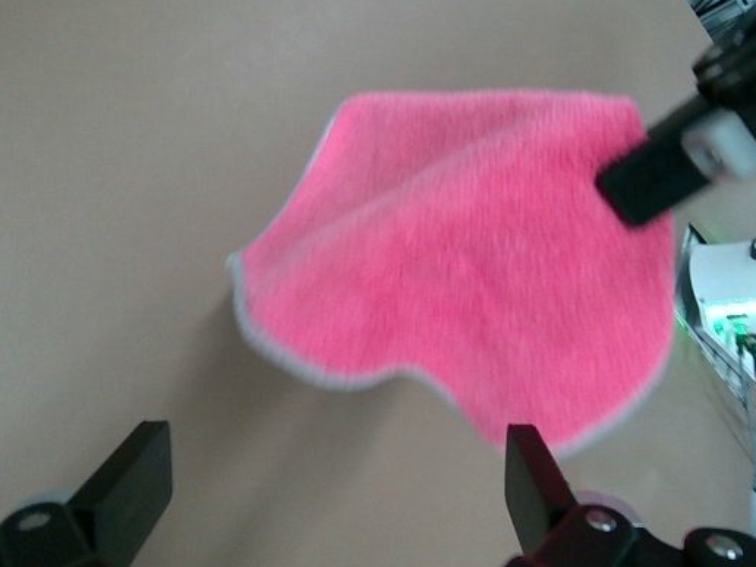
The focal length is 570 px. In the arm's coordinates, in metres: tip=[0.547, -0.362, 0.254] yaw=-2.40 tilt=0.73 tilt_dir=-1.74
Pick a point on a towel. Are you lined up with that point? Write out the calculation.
Towel: at (446, 248)
Where the gripper would land, going straight down: (131, 430)
Offset right in the picture ≈ 0.077 m
Offset up in the picture ≈ 0.078 m
Picture right, in the arm's axes = (cos(yaw), sin(yaw)) = (cos(-2.40), sin(-2.40)) = (-0.737, -0.675)
Picture up, in the arm's axes = (-sin(yaw), cos(yaw)) = (0.675, -0.737)
Move = offset right × picture right + offset up × picture up = 0.077 × (-0.737, -0.675) + 0.078 × (0.675, -0.737) = (-0.004, -0.109) m
Goal = tip + move = (0.547, -0.362) + (-0.004, -0.109) = (0.543, -0.471) m
Distance to move = √((-0.004)² + (-0.109)²) = 0.109 m
Lined up (within 0.02 m)? 0.109 ≥ 0.02, so no
